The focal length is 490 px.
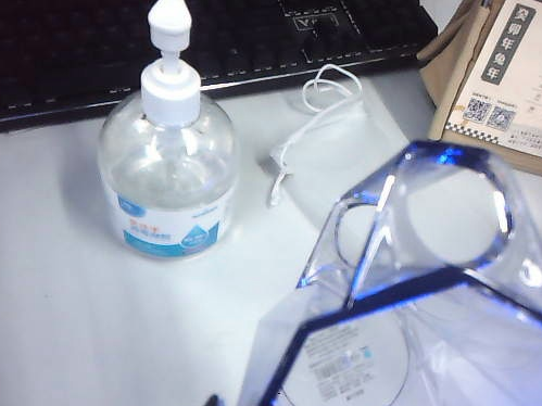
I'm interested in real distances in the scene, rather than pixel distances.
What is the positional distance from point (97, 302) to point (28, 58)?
0.635 feet

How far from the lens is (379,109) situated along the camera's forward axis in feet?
1.51

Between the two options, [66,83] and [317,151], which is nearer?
[66,83]

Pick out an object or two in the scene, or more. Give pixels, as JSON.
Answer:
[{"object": "transparent plastic cup", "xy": [442, 327]}]

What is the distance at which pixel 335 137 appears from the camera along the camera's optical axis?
0.43 meters

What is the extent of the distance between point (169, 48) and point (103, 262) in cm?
16.1

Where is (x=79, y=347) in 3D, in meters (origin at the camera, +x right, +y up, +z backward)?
(-0.114, -0.087, -0.299)

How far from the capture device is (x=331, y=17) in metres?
0.46

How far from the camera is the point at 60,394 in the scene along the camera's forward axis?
11.15 inches

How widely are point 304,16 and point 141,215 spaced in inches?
10.40

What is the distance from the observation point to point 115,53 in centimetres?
39.1

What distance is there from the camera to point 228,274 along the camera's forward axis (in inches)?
13.41

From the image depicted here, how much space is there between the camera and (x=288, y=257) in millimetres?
355

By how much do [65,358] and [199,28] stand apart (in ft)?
0.90

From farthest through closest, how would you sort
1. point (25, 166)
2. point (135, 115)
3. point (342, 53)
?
point (342, 53)
point (25, 166)
point (135, 115)

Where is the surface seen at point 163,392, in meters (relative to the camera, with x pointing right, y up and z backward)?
(-0.063, -0.111, -0.292)

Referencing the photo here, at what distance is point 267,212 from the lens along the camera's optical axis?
0.37 m

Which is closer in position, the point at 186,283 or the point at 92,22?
the point at 186,283
